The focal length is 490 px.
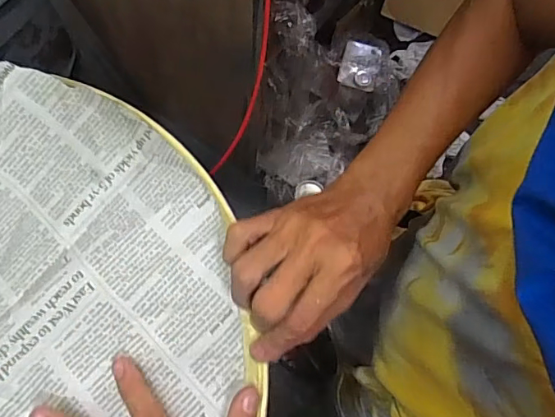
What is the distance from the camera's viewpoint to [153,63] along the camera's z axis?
3.583 feet

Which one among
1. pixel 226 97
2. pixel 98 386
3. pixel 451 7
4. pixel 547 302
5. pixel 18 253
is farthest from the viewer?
pixel 451 7

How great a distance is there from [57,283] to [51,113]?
135 mm

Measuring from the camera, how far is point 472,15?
38.8 cm

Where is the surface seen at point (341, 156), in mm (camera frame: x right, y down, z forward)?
(178, -145, 1339)

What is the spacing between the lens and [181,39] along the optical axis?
967 millimetres

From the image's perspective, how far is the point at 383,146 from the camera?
37.8 centimetres

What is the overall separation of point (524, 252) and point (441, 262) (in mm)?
147

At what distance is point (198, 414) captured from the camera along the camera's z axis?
339 mm

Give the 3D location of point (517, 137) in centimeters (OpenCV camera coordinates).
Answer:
(15.5, -4.6, 31.2)

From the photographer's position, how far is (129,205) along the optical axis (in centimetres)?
38.1

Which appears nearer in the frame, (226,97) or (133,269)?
(133,269)

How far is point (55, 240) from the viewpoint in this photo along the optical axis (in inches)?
15.01

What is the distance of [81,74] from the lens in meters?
1.324

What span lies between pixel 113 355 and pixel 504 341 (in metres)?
0.258

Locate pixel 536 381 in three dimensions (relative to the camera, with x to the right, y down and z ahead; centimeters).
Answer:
(13.8, 9.1, 26.6)

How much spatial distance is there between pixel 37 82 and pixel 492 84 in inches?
14.24

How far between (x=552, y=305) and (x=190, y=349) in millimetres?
234

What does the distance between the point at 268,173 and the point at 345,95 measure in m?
0.302

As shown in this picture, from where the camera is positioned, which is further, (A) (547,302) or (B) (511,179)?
(B) (511,179)

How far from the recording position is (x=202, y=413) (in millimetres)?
338

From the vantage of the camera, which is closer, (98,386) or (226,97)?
(98,386)

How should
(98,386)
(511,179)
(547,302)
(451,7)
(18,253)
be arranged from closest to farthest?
1. (547,302)
2. (511,179)
3. (98,386)
4. (18,253)
5. (451,7)
